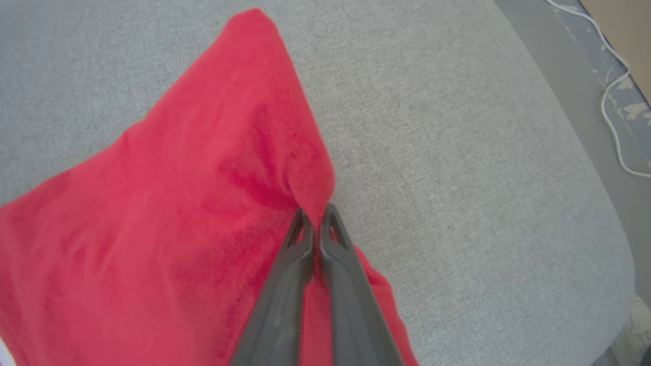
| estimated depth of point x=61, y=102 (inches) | 6.8 |
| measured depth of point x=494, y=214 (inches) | 7.1 |
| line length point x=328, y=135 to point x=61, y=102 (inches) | 7.6 |
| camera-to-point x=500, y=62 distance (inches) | 8.5 |
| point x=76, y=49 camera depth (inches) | 7.3 |
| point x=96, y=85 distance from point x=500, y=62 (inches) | 12.6 |
